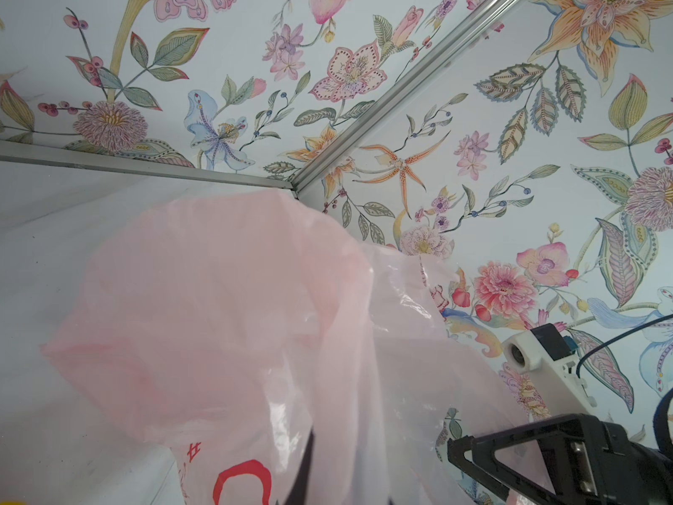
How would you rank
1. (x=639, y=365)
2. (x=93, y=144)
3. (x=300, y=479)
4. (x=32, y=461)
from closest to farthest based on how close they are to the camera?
1. (x=300, y=479)
2. (x=32, y=461)
3. (x=93, y=144)
4. (x=639, y=365)

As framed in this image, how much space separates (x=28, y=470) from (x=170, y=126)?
0.441 metres

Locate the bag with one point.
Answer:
(221, 306)

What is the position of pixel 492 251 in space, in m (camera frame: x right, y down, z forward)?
(0.345, -0.002, 0.623)

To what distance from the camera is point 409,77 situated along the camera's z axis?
0.649m

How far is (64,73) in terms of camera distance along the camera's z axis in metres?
0.337

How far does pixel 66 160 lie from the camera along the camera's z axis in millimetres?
392

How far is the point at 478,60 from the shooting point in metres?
0.599

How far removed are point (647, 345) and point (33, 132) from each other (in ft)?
3.334

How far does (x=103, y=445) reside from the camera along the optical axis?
29.0cm

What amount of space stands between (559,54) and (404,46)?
0.293 meters

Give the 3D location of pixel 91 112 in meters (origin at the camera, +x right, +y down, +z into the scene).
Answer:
(-0.340, -0.182, 0.391)

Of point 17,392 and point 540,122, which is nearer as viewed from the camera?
point 17,392

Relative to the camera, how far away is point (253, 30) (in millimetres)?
402

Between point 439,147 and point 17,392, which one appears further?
point 439,147

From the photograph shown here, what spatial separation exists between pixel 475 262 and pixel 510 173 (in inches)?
7.56

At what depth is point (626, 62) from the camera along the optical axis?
1.602 feet

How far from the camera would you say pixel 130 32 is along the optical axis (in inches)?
13.22
